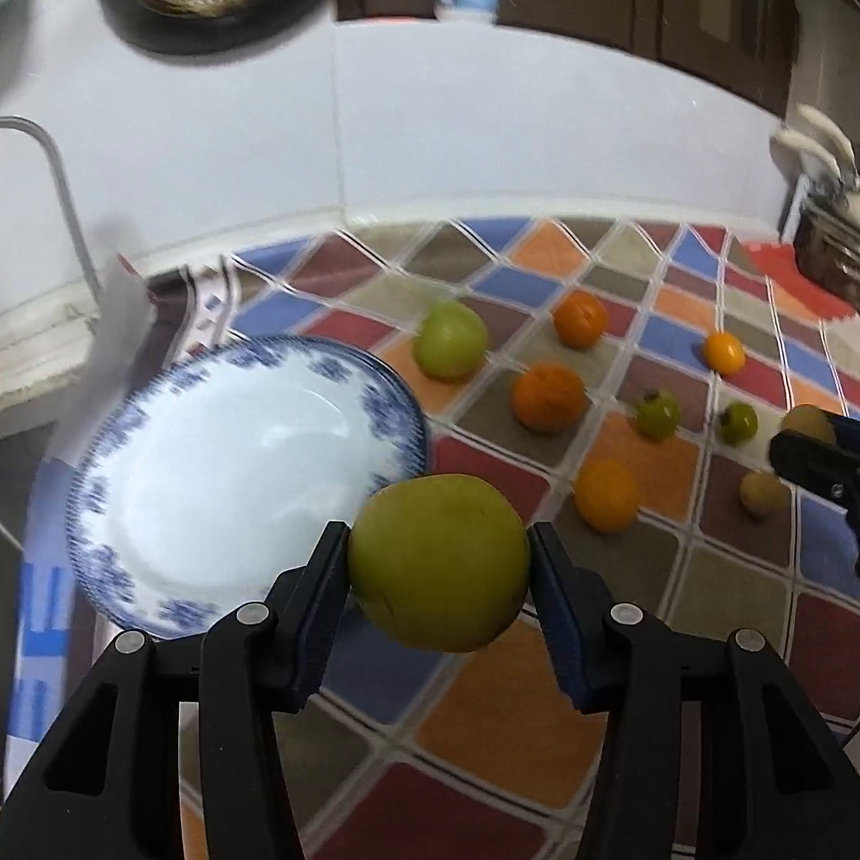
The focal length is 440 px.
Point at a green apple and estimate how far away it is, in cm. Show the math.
Pixel: (449, 347)
Edge pixels: (435, 378), (469, 308)
Size in the image = sqrt((469 - 435)^2 + (378 - 308)^2) = 78 px
Real size: about 4.8 cm
Distance from the camera = focal length * real size / size in the image = 440 * 4.8 / 78 = 27.1 cm
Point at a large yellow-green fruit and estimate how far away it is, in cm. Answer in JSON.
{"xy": [437, 548], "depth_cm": 9.6}
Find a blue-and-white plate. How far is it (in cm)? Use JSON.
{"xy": [209, 484], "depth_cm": 21.5}
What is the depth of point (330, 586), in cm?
9.2
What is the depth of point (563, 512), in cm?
20.9
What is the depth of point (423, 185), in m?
0.382
